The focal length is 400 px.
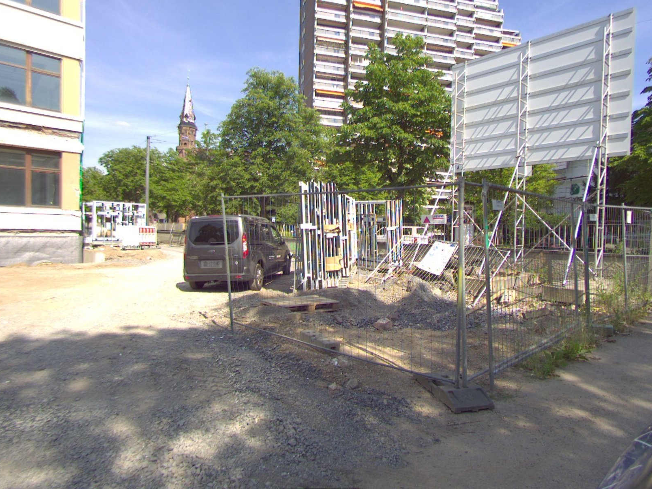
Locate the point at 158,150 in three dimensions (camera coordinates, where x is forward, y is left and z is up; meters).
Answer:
(53.59, 22.36, 12.02)

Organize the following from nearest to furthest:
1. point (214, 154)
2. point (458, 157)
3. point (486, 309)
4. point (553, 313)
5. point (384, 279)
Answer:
1. point (553, 313)
2. point (486, 309)
3. point (384, 279)
4. point (458, 157)
5. point (214, 154)

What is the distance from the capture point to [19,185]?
17589 mm

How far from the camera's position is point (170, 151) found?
45.7 meters

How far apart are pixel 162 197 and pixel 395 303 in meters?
40.9

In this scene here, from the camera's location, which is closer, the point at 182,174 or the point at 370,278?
the point at 370,278

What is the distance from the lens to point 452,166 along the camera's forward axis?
13664mm

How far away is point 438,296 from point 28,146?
60.7 feet

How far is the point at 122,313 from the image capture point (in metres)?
7.19

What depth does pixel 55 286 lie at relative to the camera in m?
9.95

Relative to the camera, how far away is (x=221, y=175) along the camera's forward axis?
29.1m

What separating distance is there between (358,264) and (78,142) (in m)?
14.3

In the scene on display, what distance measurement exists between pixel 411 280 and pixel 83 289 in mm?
7519

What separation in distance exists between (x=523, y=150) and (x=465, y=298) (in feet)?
18.9

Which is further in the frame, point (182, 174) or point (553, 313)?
point (182, 174)

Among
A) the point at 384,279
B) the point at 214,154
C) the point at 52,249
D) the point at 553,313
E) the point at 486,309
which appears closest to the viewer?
the point at 553,313

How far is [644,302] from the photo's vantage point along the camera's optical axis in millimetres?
7694

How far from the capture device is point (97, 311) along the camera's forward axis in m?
7.26

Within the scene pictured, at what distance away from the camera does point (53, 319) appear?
6.58 meters

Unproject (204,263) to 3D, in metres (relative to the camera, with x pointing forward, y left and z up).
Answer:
(9.18, 2.76, -0.41)

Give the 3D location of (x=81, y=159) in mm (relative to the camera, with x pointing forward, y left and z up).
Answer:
(19141, 11668, 3881)

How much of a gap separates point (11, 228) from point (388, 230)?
16.1m

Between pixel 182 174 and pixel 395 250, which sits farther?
pixel 182 174
